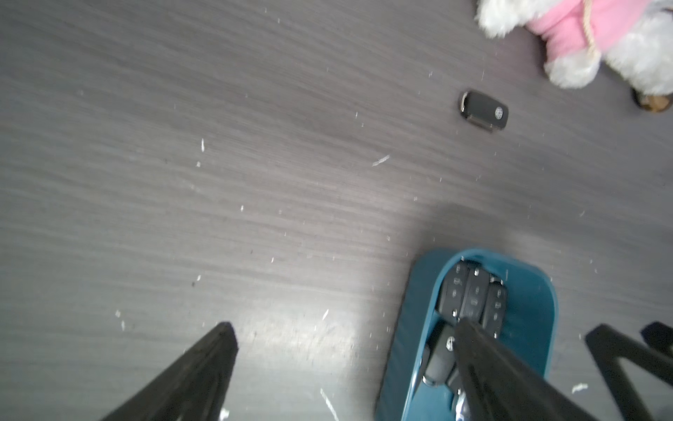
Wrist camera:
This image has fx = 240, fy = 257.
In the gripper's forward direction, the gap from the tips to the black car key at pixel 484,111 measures 10 in.
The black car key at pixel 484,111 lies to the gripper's right.
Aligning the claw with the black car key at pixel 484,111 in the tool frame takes 7 in right and 2 in up.
